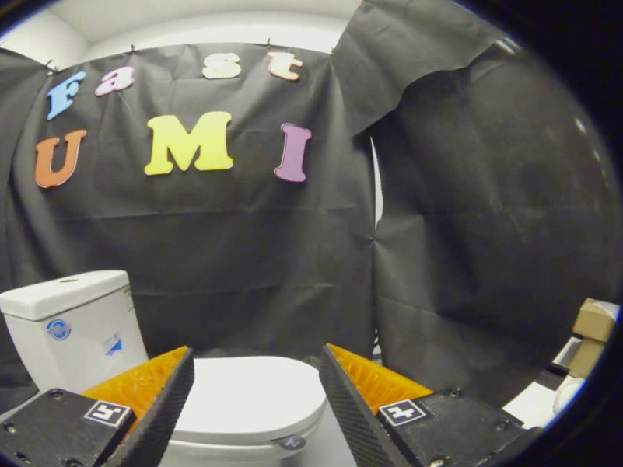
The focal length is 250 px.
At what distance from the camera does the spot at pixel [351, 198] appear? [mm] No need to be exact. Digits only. 1096
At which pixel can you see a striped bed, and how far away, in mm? Not in this picture
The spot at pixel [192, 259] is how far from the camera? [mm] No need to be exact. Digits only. 996
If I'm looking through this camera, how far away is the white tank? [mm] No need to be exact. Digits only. 255
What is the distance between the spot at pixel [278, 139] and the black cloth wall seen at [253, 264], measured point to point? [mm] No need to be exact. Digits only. 665
